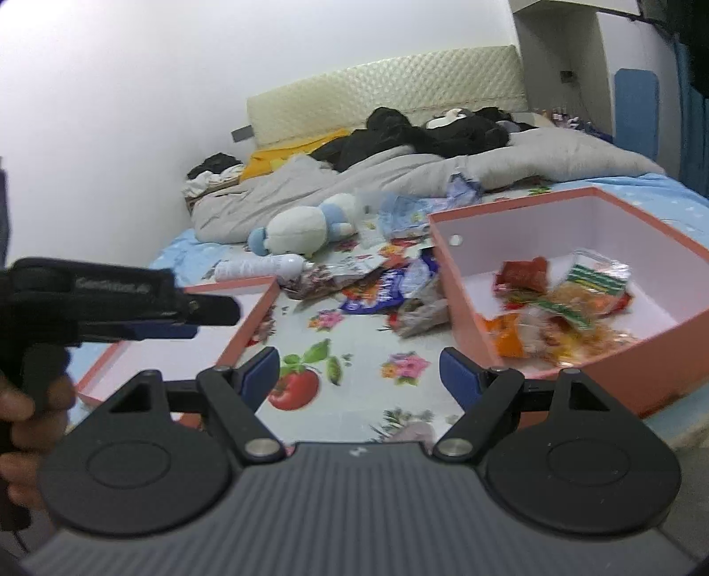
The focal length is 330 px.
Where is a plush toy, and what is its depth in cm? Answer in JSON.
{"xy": [301, 228], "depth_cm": 65.7}
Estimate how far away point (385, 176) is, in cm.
84.3
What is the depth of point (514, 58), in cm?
161.6
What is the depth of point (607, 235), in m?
0.433
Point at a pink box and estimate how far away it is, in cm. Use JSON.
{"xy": [102, 375], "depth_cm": 46.8}
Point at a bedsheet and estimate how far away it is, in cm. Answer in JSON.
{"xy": [380, 388], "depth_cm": 36.2}
